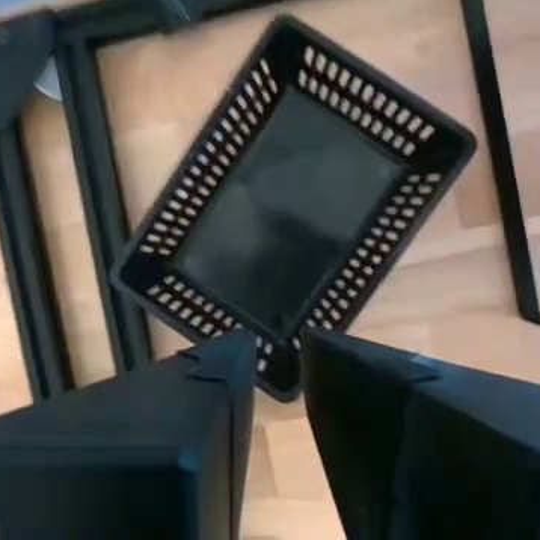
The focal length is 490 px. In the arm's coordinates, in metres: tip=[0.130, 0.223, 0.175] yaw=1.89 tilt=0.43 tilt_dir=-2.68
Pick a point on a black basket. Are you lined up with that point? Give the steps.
Black basket: at (290, 201)
Spot straight below the gripper: (267, 326)
Offset right in the picture ≈ 0.014 m
Offset up in the picture ≈ 0.075 m
Picture right, in the arm's axes = (cos(yaw), sin(yaw)) = (cos(1.89), sin(1.89)) = (-0.314, 0.949)
Picture up, in the arm's axes = (-sin(yaw), cos(yaw)) = (-0.949, -0.314)
Move = offset right × picture right + offset up × picture up = 0.014 × (-0.314, 0.949) + 0.075 × (-0.949, -0.314) = (-0.076, -0.010) m
Target = tip + move = (0.130, 0.223) + (-0.076, -0.010) = (0.054, 0.213) m
Distance to move = √((-0.076)² + (-0.010)²) = 0.077 m
Lined up (within 0.02 m)? 0.077 ≥ 0.02, so no
